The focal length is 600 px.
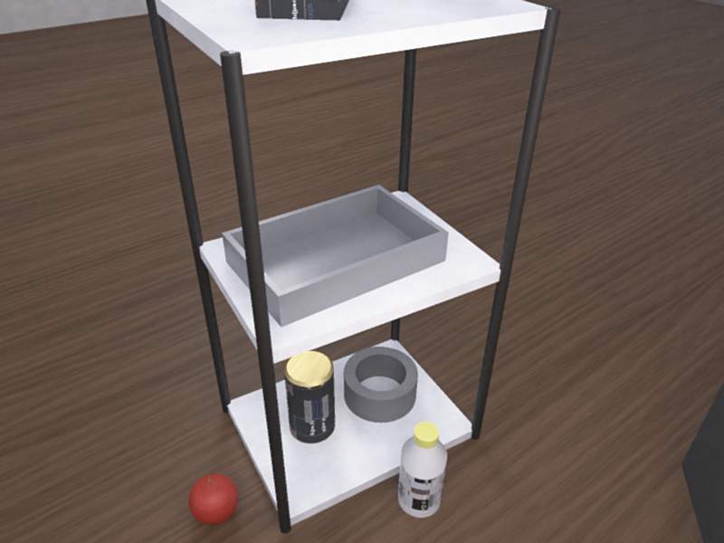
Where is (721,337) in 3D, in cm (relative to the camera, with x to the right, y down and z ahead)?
(63.4, 11.6, 105.3)

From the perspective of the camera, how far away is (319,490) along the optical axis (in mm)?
777

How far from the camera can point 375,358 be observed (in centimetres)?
92.2

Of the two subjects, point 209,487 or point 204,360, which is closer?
point 209,487

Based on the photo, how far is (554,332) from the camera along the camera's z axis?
1058 mm

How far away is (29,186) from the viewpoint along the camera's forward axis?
4.869 feet

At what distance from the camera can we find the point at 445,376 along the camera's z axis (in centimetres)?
96.9

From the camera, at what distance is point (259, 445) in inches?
32.87

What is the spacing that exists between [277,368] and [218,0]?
1.948 ft

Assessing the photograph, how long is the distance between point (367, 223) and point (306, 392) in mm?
232

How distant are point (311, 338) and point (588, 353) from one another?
60.9 centimetres

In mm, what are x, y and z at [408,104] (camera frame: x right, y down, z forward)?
(60, -216, 774)

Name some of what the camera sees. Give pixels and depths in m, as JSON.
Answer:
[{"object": "tray", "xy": [337, 246], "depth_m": 0.727}, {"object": "bottle", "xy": [422, 471], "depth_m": 0.711}, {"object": "can", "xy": [310, 396], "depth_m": 0.778}]

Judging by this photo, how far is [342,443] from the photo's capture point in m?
0.839

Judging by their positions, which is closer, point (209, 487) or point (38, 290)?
point (209, 487)

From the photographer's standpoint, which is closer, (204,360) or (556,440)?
(556,440)

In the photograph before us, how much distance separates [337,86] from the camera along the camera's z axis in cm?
211.9

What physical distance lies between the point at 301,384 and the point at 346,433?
134 mm
